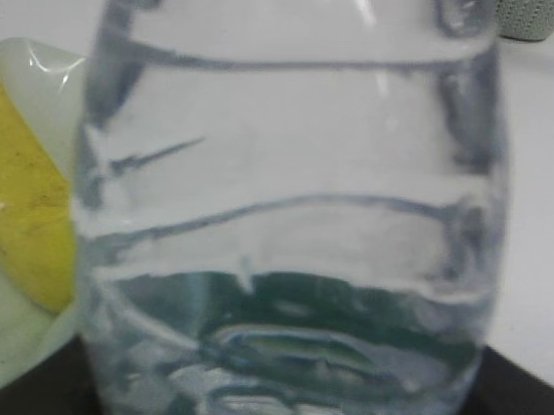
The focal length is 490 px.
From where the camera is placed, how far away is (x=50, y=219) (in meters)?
0.17

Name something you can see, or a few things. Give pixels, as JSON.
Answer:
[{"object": "bottle", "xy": [288, 215]}]

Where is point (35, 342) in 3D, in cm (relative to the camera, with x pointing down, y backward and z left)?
(4.9, -18.0, 8.7)

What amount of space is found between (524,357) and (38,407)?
186mm

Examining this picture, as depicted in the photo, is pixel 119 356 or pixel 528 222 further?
pixel 528 222

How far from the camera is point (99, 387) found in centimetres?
8.2

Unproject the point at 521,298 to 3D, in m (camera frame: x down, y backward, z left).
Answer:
(0.040, -0.223, -0.107)

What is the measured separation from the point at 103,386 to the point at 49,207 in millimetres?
116

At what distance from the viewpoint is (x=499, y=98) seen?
1.251 ft

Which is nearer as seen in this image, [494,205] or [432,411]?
[432,411]

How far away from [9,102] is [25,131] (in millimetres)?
21

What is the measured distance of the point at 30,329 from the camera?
184 mm

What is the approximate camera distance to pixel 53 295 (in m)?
0.17

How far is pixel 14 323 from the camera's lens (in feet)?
0.61

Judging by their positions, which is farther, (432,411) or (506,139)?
(506,139)

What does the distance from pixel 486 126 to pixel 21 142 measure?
0.29 meters

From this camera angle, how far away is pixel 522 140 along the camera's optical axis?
0.34 meters

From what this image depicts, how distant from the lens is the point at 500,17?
48.4 centimetres
